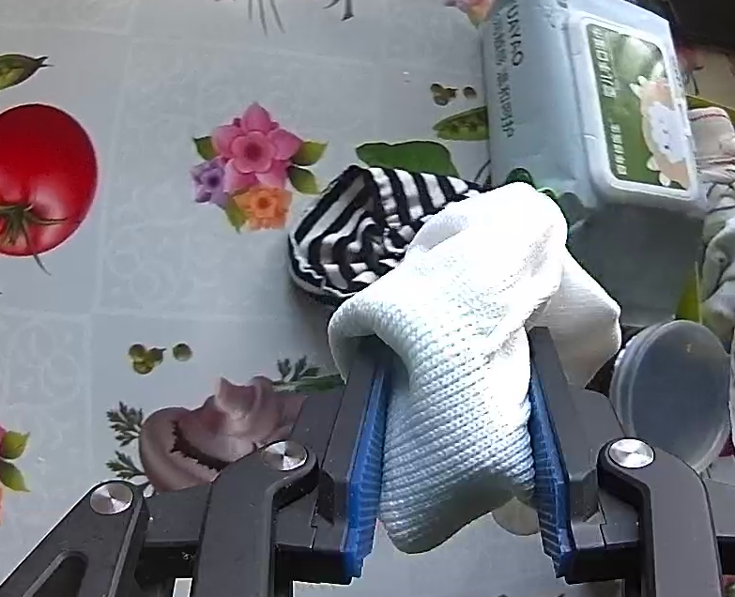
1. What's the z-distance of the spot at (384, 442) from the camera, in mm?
103 mm
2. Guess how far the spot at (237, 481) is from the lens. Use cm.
8.1 cm
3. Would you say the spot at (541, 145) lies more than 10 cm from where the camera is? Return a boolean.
true
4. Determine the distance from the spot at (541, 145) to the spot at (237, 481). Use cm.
20.2 cm
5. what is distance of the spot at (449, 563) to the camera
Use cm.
24.4 cm
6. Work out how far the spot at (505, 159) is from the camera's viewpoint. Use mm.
255 mm
